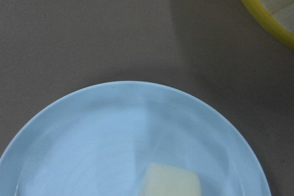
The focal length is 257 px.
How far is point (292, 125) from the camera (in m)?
0.19
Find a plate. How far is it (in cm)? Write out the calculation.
Position in the image: (79, 141)
Edges: (7, 146), (249, 146)
Size in pixels = 249 - 7 = 242 px
True size ~ 15.7 cm
Depth = focal length * true size / size in pixels = 257 * 15.7 / 242 = 16.7 cm
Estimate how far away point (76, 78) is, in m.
0.19
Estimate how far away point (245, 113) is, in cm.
18.9
